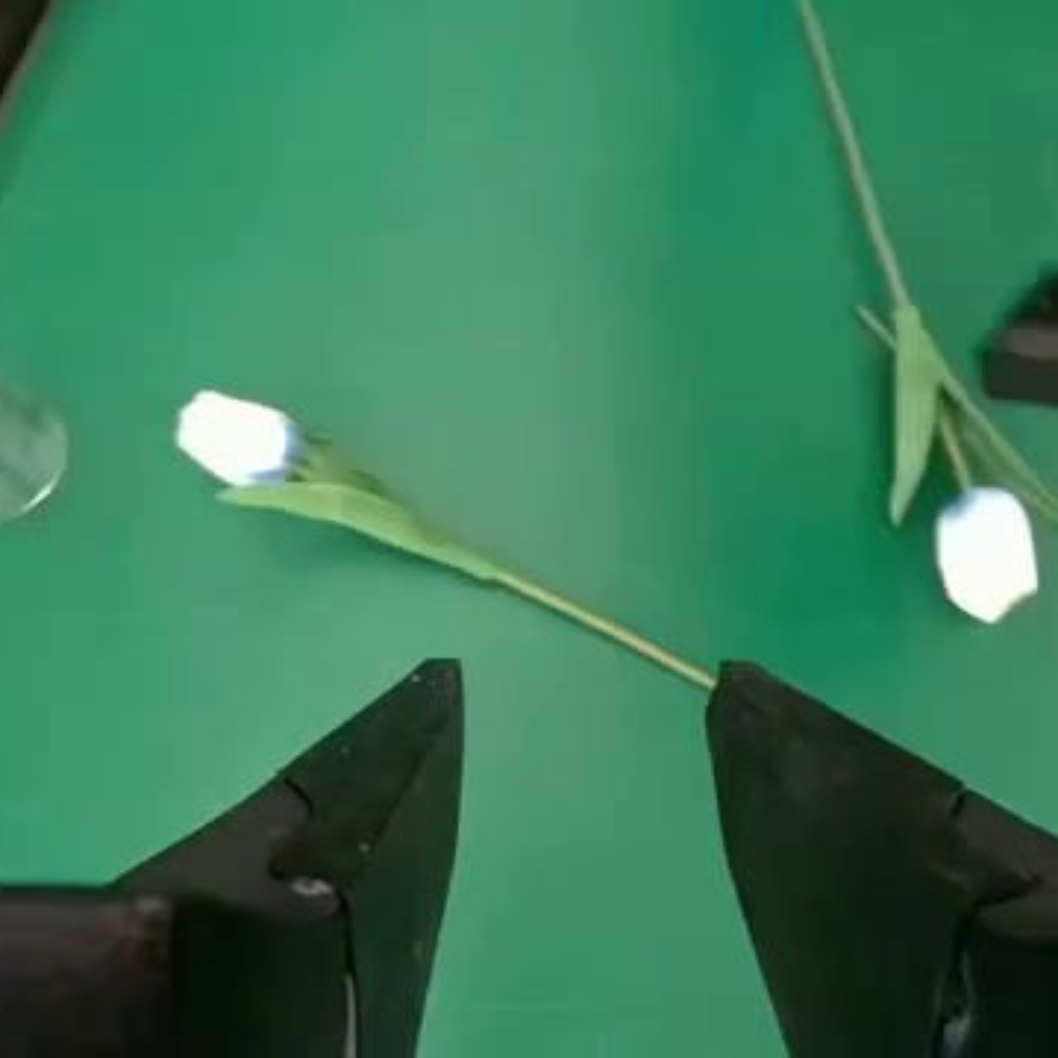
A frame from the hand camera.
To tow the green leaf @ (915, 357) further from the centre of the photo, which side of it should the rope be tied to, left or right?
Right
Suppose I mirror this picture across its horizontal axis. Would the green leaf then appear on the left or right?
Right
